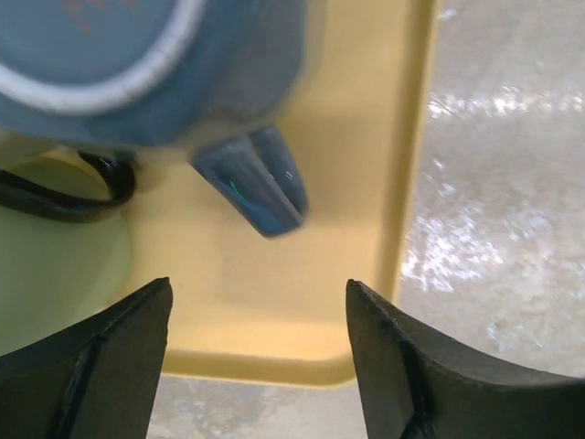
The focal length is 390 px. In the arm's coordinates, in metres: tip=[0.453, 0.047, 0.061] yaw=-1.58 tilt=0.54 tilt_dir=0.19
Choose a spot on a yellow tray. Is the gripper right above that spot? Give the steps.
Yellow tray: at (258, 315)
Spot straight below the gripper: (272, 246)
Offset right in the image ~ -0.007 m
Offset up in the image ~ -0.038 m
Image right, in the arm's axes = (cos(yaw), sin(yaw)) = (cos(-1.58), sin(-1.58)) = (-0.009, -1.000)
Image up, in the arm's axes = (-sin(yaw), cos(yaw)) = (1.000, -0.009)
Move = offset right * image right + offset up * image up = -0.007 * (-0.009, -1.000) + (-0.038) * (1.000, -0.009) = (-0.038, 0.007) m
Goal = tip + move = (0.453, 0.047) + (-0.038, 0.007) = (0.415, 0.054) m
Length of the move = sqrt((-0.038)**2 + 0.007**2) = 0.039 m
Lined up (within 0.02 m)? 0.039 >= 0.02, so no
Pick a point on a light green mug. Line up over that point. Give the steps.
Light green mug: at (0, 274)
Spot straight below the gripper: (272, 246)
Offset right in the image ~ -0.079 m
Offset up in the image ~ 0.013 m, ignoring height (the point only appears below the landing spot because of the viewpoint)
Image right, in the arm's axes = (cos(yaw), sin(yaw)) = (cos(-1.58), sin(-1.58)) = (-0.009, -1.000)
Image up, in the arm's axes = (-sin(yaw), cos(yaw)) = (1.000, -0.009)
Move = offset right * image right + offset up * image up = -0.079 * (-0.009, -1.000) + 0.013 * (1.000, -0.009) = (0.014, 0.079) m
Goal = tip + move = (0.453, 0.047) + (0.014, 0.079) = (0.467, 0.126) m
Length of the move = sqrt(0.014**2 + 0.079**2) = 0.080 m
Lined up before moving (within 0.02 m)? 0.080 >= 0.02, so no
